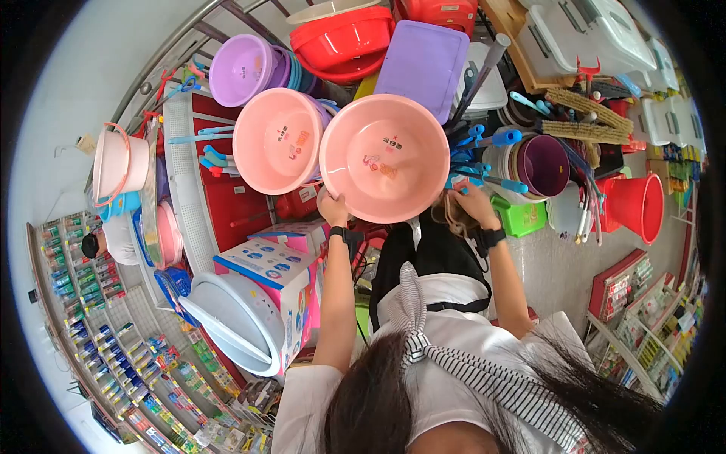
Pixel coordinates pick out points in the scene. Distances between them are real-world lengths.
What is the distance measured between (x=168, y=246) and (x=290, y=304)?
0.577 metres

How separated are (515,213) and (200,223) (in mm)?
1499

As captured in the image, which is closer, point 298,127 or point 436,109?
point 436,109

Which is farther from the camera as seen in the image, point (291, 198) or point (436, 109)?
point (291, 198)

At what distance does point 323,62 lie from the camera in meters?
0.665

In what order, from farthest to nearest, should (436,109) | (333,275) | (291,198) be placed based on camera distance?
(291,198)
(436,109)
(333,275)

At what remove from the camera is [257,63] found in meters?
0.738

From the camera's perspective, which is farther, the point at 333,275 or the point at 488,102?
the point at 488,102

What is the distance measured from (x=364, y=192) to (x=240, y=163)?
17.43 inches

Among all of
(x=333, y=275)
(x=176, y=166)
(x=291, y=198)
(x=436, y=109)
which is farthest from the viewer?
(x=291, y=198)

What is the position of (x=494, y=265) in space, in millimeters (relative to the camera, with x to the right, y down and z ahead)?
(261, 80, 394)

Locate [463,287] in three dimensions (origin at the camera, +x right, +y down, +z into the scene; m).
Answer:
(0.209, 0.130, 0.427)

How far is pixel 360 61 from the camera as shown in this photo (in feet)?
2.838

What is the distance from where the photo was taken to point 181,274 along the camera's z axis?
68.8cm

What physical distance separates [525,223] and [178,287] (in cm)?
161.6

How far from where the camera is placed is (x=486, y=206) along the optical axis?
0.428 metres

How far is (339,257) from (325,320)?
0.474ft

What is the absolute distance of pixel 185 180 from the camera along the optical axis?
0.797 meters

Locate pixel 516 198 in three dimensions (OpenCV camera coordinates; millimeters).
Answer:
(608, -99, 756)

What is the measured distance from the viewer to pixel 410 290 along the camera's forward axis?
0.403 meters

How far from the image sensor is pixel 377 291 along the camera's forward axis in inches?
21.55

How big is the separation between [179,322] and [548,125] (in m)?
2.858

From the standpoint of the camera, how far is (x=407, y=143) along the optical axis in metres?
0.678
